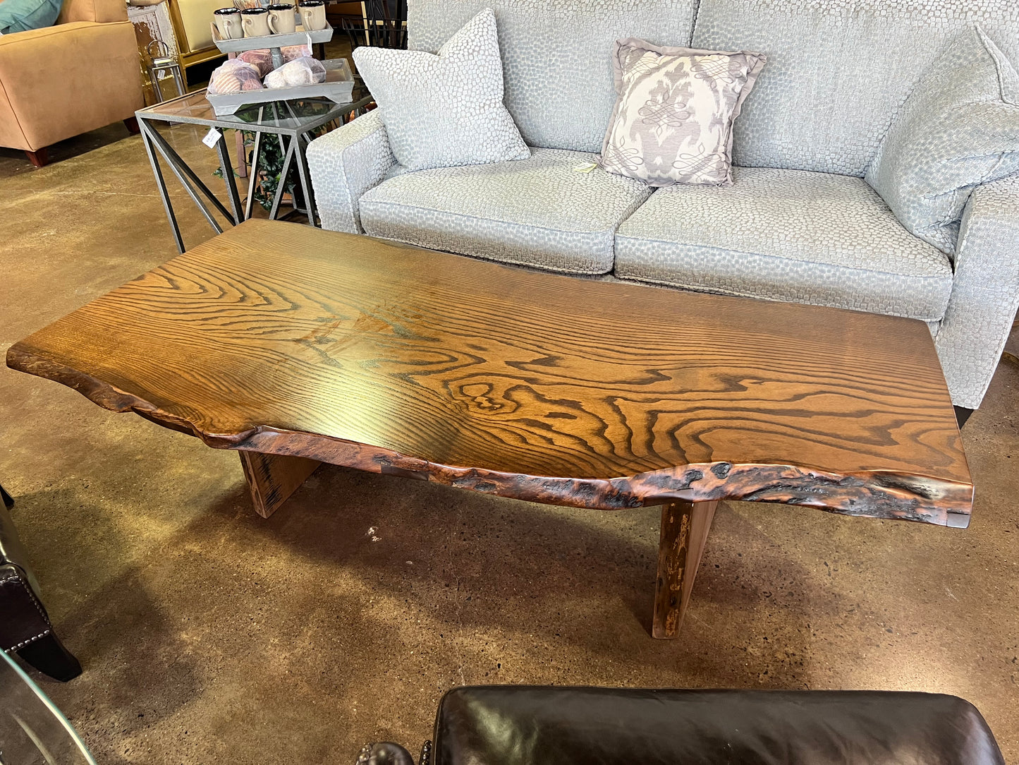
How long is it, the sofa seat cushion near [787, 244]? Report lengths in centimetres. 69 cm
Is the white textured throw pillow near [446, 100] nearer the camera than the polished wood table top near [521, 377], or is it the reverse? the polished wood table top
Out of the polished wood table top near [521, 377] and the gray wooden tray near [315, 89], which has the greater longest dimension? the polished wood table top
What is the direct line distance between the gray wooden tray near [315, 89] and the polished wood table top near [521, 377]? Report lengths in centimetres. 135 cm
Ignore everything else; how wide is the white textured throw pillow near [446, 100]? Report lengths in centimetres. 49 cm
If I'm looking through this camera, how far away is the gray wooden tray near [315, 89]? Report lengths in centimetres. 256 cm
